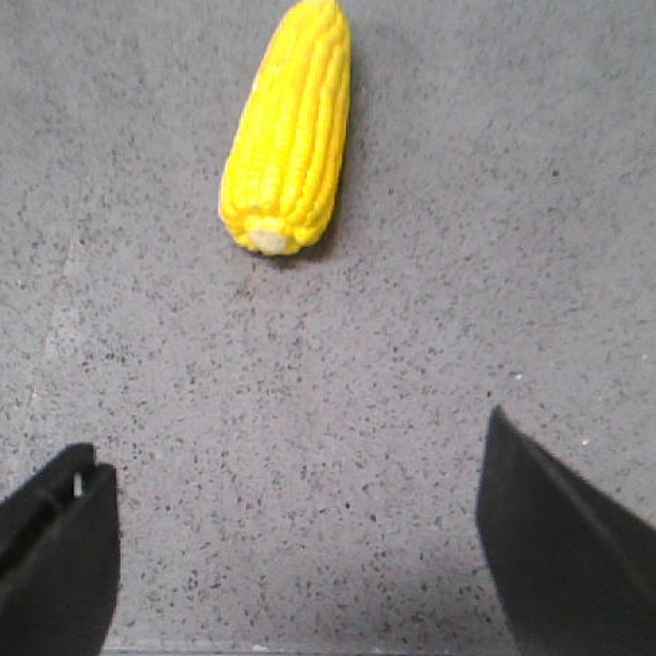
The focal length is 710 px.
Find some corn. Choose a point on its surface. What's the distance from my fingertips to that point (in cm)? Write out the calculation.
Where the fingertips would meet: pixel (297, 488), depth: about 11.7 cm
Corn: pixel (279, 181), depth: about 29.7 cm
Forward = object depth - fingertip depth = 29.7 - 11.7 = 18.0 cm
Right of the fingertips: about -0.3 cm
Down from the fingertips: about -8.0 cm
Distance = sqrt(forward^2 + right^2 + down^2) = sqrt(18.0^2 + (-0.3)^2 + (-8.0)^2) = 19.7 cm
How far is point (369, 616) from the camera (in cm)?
24.2
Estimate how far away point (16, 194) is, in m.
0.36
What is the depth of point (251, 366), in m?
0.30
